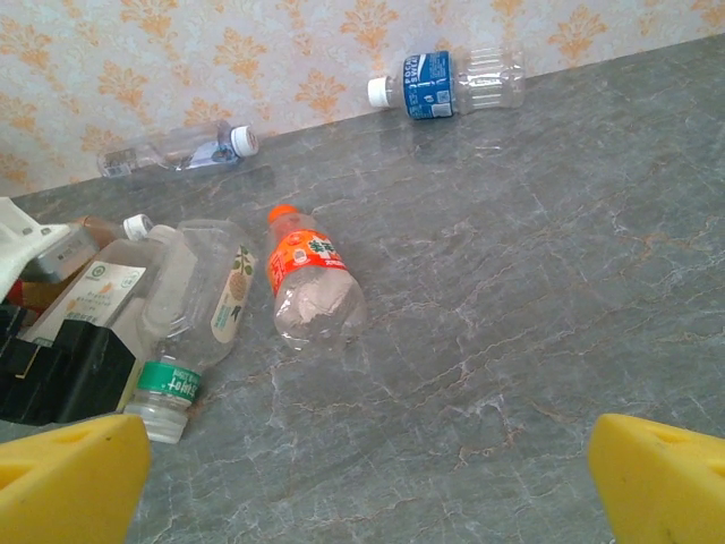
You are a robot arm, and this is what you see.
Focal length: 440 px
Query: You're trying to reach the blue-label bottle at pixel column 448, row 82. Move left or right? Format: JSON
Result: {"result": "right"}
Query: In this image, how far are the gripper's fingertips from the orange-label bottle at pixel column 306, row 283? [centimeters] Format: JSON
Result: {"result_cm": 21.1}
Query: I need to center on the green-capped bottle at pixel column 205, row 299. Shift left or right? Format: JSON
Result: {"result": "left"}
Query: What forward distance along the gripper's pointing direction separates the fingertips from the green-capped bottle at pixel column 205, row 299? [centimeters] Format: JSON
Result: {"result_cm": 21.2}
